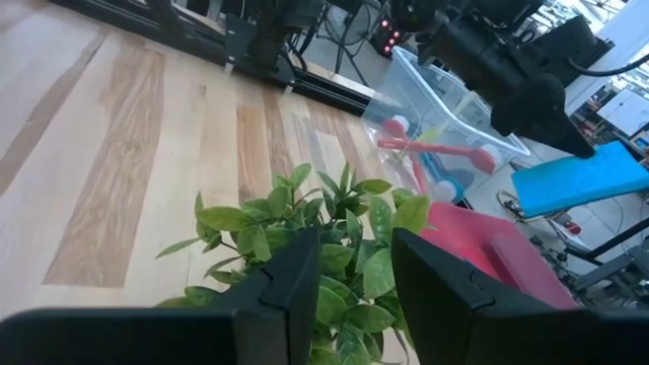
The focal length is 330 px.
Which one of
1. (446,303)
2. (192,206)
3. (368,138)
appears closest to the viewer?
(446,303)

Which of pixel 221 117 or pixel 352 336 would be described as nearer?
pixel 352 336

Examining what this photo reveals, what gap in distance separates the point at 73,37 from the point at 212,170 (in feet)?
0.873

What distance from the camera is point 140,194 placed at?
0.993 feet

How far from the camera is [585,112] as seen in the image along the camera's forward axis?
14.963 feet

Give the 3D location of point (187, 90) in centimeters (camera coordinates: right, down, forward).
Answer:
(-19.0, -12.7, 45.3)

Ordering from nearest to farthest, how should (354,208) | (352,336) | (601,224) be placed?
(352,336) < (354,208) < (601,224)

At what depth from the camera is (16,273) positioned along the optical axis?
0.216m

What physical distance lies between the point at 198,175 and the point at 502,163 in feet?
1.474

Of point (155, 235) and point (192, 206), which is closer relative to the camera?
point (155, 235)

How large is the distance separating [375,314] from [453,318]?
0.109m

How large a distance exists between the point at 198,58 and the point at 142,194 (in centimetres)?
31.5

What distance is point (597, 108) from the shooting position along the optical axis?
4396 mm

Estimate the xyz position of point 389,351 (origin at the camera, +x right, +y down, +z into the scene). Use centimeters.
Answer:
(6.2, 16.1, 31.3)

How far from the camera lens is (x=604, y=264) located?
2585 millimetres

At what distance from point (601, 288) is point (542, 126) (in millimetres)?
3161

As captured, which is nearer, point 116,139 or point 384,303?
point 384,303

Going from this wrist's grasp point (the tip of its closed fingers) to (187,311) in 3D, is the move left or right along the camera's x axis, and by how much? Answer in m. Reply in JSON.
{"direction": "left", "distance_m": 0.026}

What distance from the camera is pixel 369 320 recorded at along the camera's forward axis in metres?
0.167

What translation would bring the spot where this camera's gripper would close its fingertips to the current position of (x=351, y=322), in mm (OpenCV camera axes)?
(3, 52, 57)

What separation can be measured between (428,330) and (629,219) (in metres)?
4.164

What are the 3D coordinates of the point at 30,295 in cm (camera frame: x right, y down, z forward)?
(-18.9, 7.3, 21.0)

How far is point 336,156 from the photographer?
52.1 cm

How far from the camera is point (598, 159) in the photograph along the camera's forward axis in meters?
0.337

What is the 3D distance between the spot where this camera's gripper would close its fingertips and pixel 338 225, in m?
0.092

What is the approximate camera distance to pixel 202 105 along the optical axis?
44.6 centimetres

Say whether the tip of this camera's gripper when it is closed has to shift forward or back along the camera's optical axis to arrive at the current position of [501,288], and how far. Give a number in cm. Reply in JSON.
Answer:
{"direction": "back", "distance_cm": 4.3}
